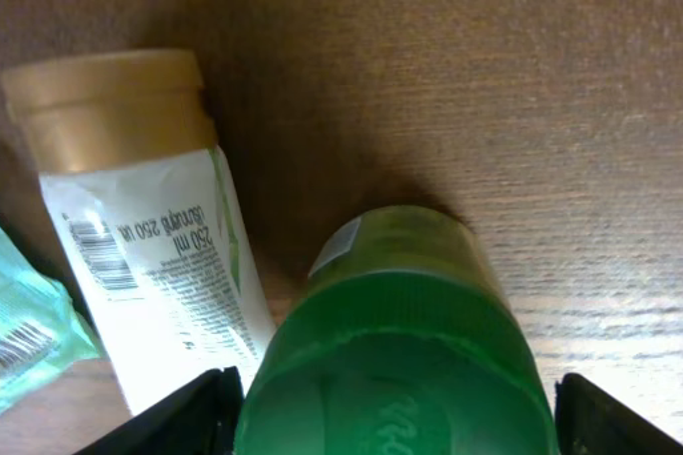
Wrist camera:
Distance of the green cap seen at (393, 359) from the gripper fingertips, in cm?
about 2.0 cm
